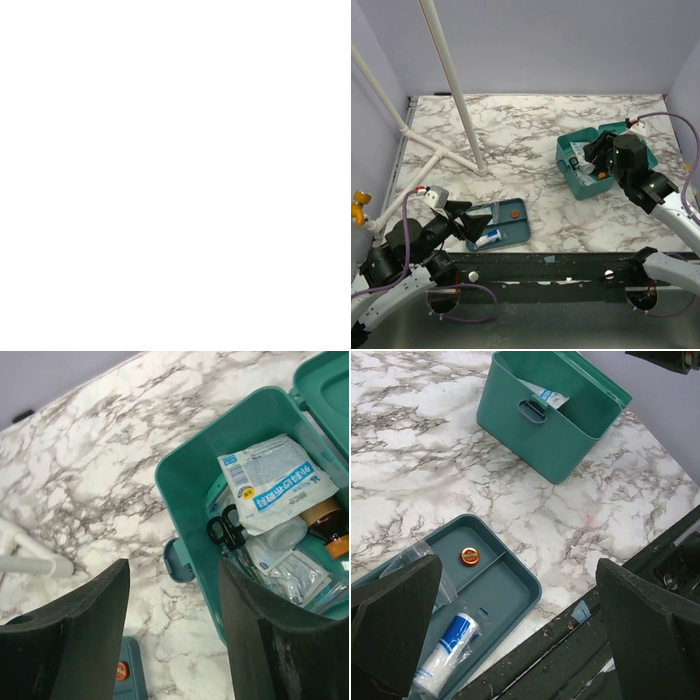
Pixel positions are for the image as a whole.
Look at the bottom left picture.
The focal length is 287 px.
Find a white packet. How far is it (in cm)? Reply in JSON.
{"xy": [278, 482], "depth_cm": 31.0}
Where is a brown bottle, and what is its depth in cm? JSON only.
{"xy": [327, 522], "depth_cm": 30.1}
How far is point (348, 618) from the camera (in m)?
0.037
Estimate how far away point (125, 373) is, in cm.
57.3
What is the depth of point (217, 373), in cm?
46.4
